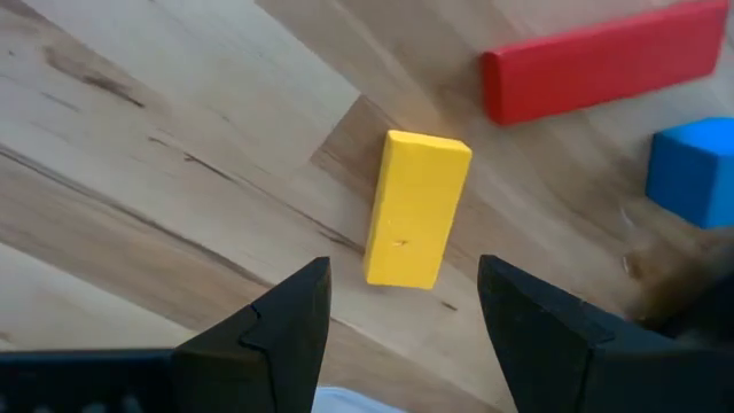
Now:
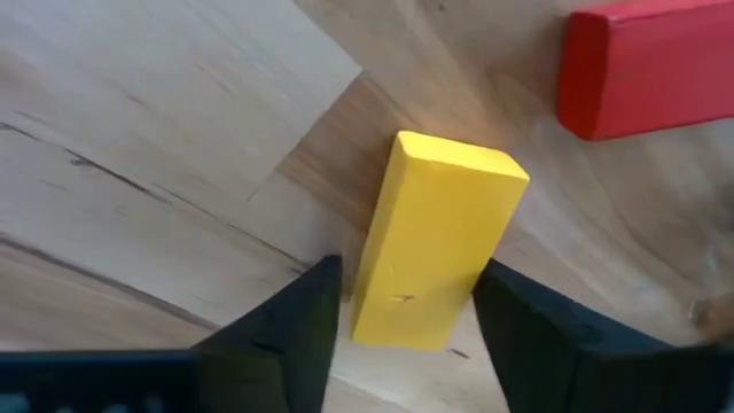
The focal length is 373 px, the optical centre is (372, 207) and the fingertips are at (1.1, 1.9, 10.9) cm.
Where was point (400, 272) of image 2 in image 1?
[396, 223]
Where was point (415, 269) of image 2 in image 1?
[405, 218]
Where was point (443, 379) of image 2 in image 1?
[437, 330]
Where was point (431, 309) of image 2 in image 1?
[420, 252]
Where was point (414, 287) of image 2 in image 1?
[407, 234]
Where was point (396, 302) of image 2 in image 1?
[396, 246]
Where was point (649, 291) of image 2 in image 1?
[587, 247]
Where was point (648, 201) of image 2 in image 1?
[565, 172]
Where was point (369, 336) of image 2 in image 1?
[378, 277]
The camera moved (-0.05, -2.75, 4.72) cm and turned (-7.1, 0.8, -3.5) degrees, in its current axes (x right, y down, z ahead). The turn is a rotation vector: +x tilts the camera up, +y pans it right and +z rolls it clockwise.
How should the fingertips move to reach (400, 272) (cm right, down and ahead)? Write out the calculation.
Same point in image 1: (396, 223)
Lens distortion: small
Without the rotation = (396, 223) rotated by (7.1, -0.8, 3.5) degrees = (391, 178)
Disparity in y = 178 - 272 = -94 px
Pixels from centre = 178 - 207 = -29 px
Depth = (focal length × move down - pixels from centre × move ahead) / disparity = (373 × (-2.75) - (-29) × 4.72) / (-94) = (-1025.75 - (-136.88)) / (-94) = -888.87 / (-94) = 9.5 cm
Right of the camera = (x - centre x) × depth / focal length = (400 - 372) × 9.5 / 373 = 0.7 cm
Down from the camera = (y - centre y) × depth / focal length = (272 - 207) × 9.5 / 373 = 1.7 cm
Offset = (right, down, depth) - fingertips = (0.7, 1.7, 9.5) - (1.1, 1.9, 10.9) = (-0.4, -0.2, -1.4) cm
Between the fingers? yes
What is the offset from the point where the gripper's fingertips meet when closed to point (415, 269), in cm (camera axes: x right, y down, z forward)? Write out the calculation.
Same point in image 1: (405, 218)
Lens distortion: small
Without the rotation = (405, 218) rotated by (7.1, -0.8, 3.5) degrees = (401, 174)
Disparity in y = 174 - 269 = -95 px
Pixels from centre = 174 - 207 = -33 px
Depth = (focal length × move down - pixels from centre × move ahead) / disparity = (373 × (-2.75) - (-33) × 4.72) / (-95) = (-1025.75 - (-155.76)) / (-95) = -869.99 / (-95) = 9.2 cm
Right of the camera = (x - centre x) × depth / focal length = (415 - 372) × 9.2 / 373 = 1.1 cm
Down from the camera = (y - centre y) × depth / focal length = (269 - 207) × 9.2 / 373 = 1.5 cm
Offset = (right, down, depth) - fingertips = (1.1, 1.5, 9.2) - (1.1, 1.9, 10.9) = (0.0, -0.4, -1.7) cm
Between the fingers? yes
